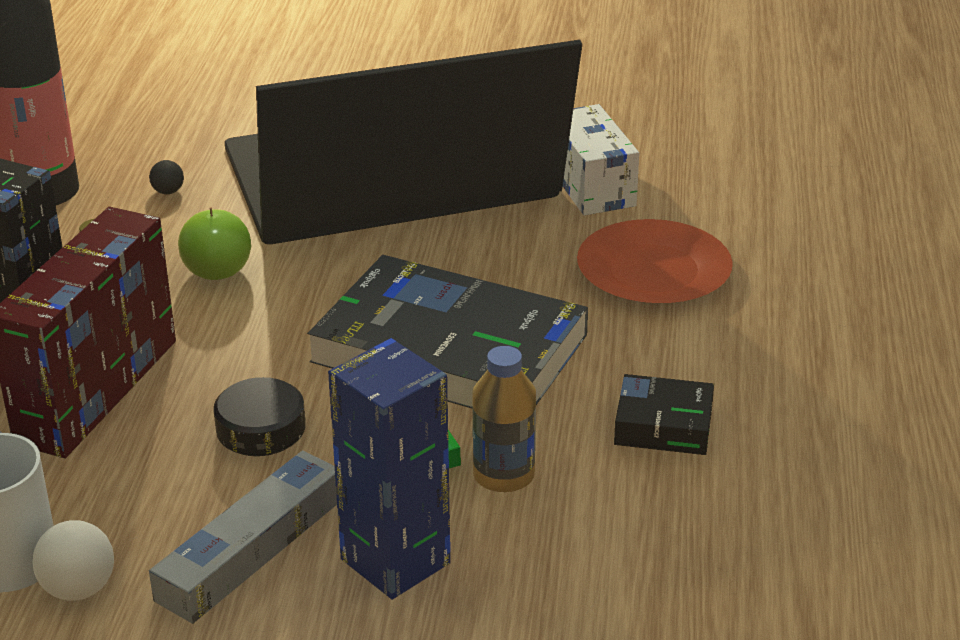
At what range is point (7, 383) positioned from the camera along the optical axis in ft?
5.209

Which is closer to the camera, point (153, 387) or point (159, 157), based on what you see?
point (153, 387)

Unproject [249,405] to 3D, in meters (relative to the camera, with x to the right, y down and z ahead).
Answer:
(-0.217, 0.080, 1.624)

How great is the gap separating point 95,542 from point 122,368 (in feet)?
0.920

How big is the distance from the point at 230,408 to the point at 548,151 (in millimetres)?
525

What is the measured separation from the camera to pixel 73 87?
223.5cm

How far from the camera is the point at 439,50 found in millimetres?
2320

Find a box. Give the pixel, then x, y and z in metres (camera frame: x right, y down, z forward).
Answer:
(391, 466), at (-0.071, 0.117, 1.380)

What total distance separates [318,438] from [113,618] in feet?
0.930

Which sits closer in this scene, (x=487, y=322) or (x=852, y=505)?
(x=852, y=505)

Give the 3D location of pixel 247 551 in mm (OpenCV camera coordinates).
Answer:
(-197, 196, 1467)

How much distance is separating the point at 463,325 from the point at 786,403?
0.327m

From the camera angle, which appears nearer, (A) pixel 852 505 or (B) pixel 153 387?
(A) pixel 852 505

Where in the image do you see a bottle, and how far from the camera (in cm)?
(504,423), 152.9 cm

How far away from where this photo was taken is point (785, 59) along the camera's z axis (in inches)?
90.32

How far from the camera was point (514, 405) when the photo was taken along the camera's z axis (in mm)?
1522

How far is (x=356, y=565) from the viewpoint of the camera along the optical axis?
1.483 metres

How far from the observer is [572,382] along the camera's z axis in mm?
1710

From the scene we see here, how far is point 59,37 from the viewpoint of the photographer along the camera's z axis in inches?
92.81
